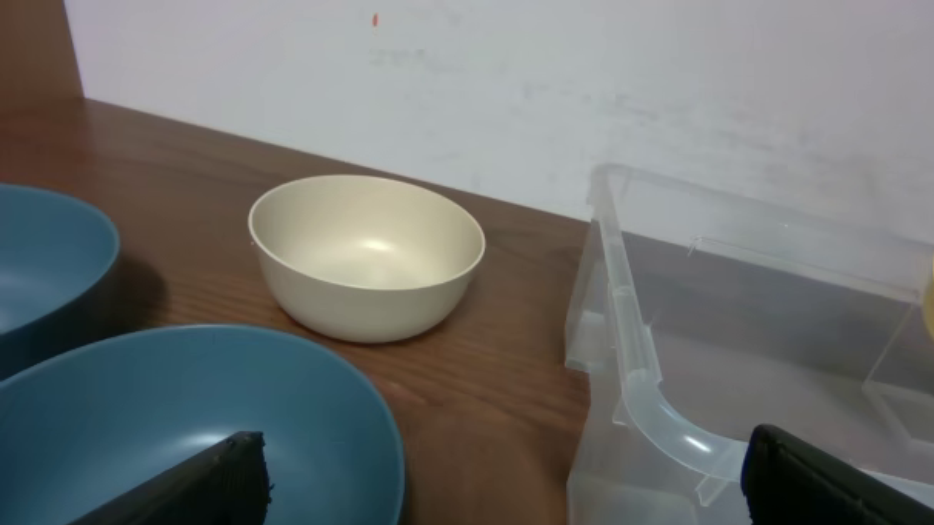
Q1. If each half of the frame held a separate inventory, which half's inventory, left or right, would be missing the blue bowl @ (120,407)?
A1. Right.

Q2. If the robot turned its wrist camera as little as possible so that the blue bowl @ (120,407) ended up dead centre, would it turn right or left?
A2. Left.

